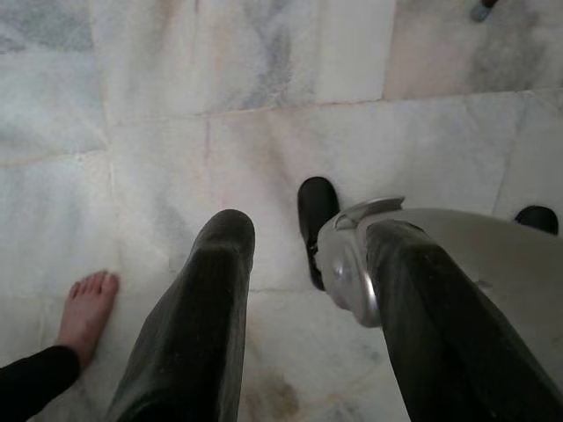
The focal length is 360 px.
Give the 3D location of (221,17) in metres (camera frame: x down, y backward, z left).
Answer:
(-0.330, -0.609, 0.108)

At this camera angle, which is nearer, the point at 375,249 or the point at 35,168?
the point at 375,249

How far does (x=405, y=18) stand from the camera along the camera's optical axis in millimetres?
583

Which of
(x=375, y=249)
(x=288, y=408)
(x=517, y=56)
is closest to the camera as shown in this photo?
(x=375, y=249)

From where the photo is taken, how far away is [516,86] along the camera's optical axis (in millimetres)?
576

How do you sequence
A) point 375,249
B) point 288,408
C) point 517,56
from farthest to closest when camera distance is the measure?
point 288,408 > point 517,56 > point 375,249

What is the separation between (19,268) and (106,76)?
405 mm

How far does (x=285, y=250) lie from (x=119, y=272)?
316 mm

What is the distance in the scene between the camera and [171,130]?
24.79 inches

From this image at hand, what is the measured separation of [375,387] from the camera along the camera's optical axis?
626 mm

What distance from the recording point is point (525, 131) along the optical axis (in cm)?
57.8

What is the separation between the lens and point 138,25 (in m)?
0.62

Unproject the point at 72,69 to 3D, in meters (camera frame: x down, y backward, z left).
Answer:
(-0.253, -0.642, 0.384)

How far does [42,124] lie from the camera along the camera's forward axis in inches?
25.78

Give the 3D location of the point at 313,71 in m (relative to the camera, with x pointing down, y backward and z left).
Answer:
(-0.232, -0.601, -0.050)

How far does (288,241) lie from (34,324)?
1.718 feet

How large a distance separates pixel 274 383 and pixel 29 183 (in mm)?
591

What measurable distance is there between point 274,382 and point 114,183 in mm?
468

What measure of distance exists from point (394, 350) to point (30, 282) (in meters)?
0.80

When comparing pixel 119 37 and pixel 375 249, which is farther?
pixel 119 37

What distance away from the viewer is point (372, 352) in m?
0.62

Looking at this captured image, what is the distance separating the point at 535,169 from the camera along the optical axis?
57.9 cm
